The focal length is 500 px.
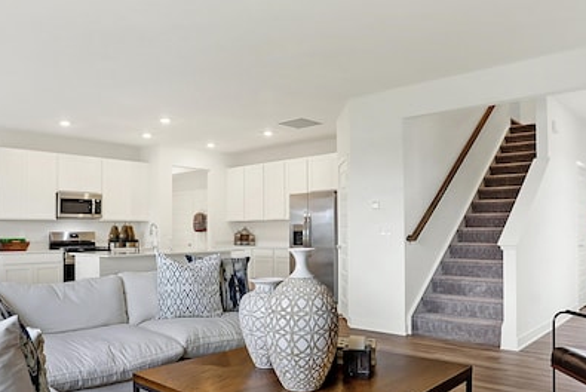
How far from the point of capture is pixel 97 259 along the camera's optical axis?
16.2ft

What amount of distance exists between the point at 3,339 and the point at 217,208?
25.1 ft

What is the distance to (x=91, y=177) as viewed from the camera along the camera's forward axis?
24.0 feet

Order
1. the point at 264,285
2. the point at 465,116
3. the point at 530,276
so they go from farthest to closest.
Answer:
the point at 465,116, the point at 530,276, the point at 264,285

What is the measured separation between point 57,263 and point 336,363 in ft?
18.3

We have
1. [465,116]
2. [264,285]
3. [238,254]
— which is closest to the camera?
[264,285]

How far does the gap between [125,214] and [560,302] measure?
6.11m

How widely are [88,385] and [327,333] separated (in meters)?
1.38

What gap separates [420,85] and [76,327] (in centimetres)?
366

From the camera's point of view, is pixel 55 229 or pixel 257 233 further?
pixel 257 233

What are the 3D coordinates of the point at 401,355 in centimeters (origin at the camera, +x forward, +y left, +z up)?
(253, -55, -82)

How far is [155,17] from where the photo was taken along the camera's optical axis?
11.0 ft

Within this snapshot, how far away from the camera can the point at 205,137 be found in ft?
24.2

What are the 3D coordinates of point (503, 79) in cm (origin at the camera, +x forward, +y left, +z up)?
(435, -179, 98)

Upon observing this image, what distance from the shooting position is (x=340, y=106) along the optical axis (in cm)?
571

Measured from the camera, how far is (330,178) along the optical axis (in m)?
7.17

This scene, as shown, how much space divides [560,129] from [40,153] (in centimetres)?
654

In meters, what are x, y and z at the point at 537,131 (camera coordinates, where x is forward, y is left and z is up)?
(5.50, -2.65, 0.69)

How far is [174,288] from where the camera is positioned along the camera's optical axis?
11.4 ft

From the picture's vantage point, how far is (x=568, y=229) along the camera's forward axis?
6.24 meters

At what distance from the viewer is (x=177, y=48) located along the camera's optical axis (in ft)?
12.8

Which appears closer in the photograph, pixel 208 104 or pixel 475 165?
pixel 208 104
